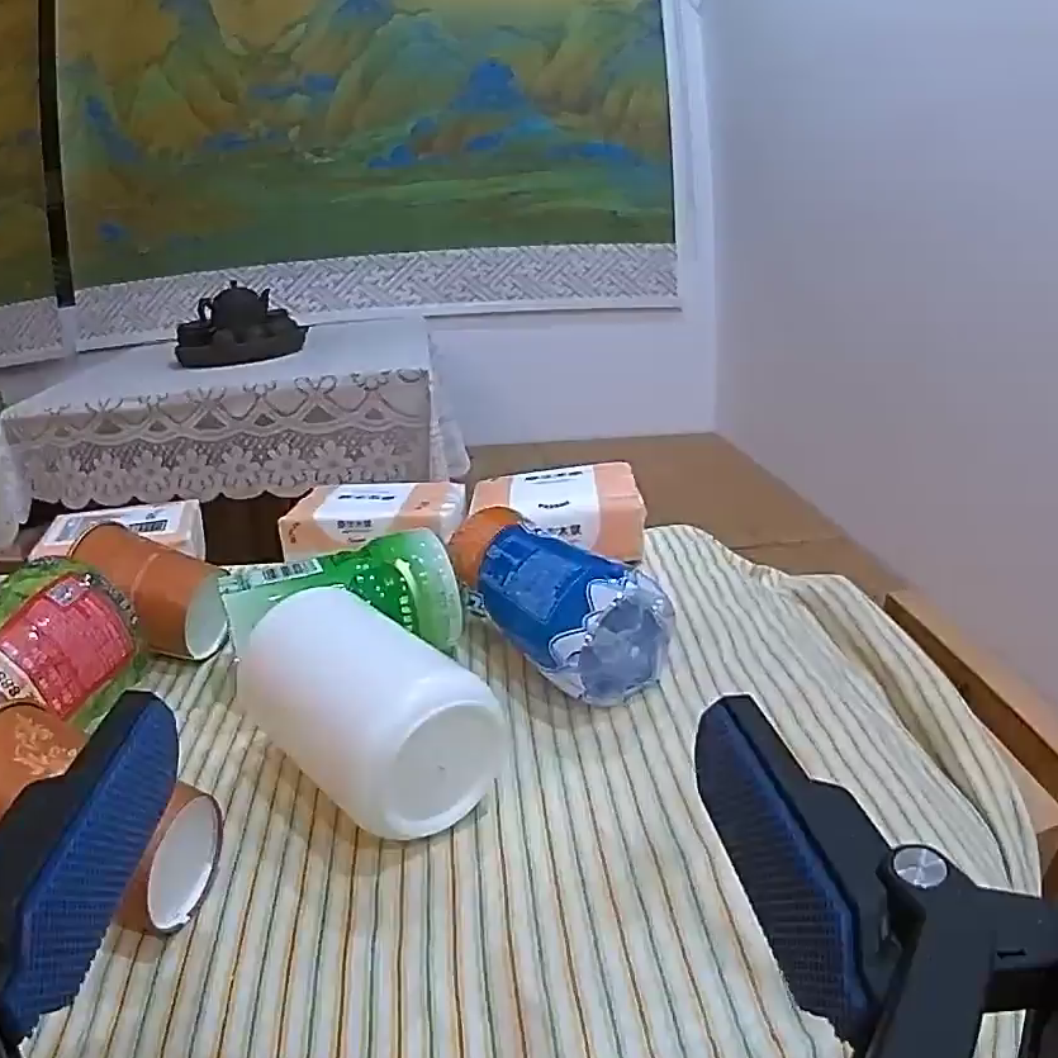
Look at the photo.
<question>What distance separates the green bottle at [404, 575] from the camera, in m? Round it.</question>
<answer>about 0.39 m</answer>
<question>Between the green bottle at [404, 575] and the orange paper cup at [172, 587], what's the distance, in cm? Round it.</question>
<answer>about 13 cm</answer>
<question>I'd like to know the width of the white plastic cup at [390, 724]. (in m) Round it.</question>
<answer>about 0.07 m</answer>
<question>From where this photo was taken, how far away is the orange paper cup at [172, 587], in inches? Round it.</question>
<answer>about 16 in</answer>
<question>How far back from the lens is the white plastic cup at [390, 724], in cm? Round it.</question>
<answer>about 26 cm</answer>
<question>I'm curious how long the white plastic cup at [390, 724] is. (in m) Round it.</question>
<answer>about 0.11 m</answer>
